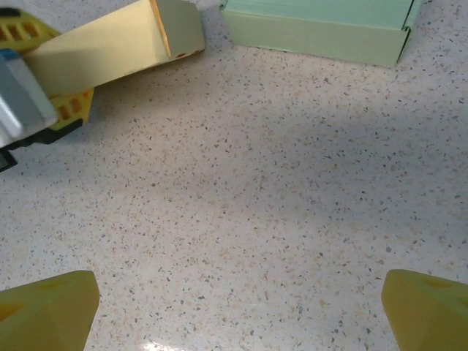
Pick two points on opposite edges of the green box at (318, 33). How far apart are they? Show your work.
Actual size ≈ 14.7 cm
Endpoints: (229, 33), (409, 33)
Apparent size = 409 − 229 = 180 px
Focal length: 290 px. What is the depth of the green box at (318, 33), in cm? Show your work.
Distance = focal length × actual size ÷ apparent size = 290 × 14.7 ÷ 180 = 23.7 cm
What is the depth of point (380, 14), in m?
0.198
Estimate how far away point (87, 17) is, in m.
0.352
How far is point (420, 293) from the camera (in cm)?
7.5
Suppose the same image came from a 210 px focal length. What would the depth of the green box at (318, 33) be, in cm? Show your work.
Distance = focal length × actual size ÷ apparent size = 210 × 14.7 ÷ 180 = 17.1 cm
